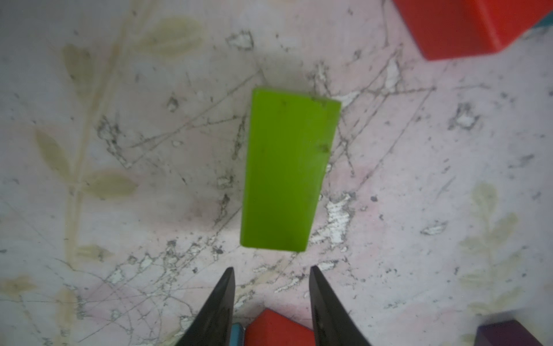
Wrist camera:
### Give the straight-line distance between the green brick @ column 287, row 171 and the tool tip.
55 millimetres

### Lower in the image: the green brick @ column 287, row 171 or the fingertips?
the fingertips

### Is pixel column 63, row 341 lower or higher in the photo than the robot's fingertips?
lower

